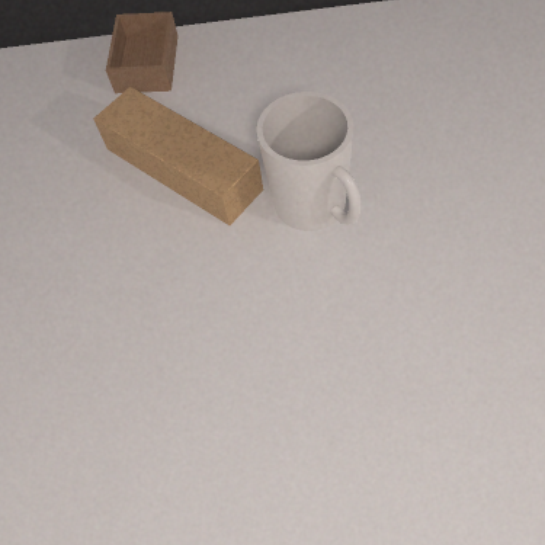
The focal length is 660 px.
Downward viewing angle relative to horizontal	60°
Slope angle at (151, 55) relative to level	0°
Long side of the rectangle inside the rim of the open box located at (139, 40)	7.7 cm
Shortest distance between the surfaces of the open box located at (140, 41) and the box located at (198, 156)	3.7 cm
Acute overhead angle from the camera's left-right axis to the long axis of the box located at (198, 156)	38°
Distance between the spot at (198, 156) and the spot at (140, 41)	22.4 cm
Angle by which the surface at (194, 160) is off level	0°
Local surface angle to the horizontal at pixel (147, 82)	90°
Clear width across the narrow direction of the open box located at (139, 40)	5.3 cm
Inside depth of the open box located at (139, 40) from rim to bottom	2.9 cm
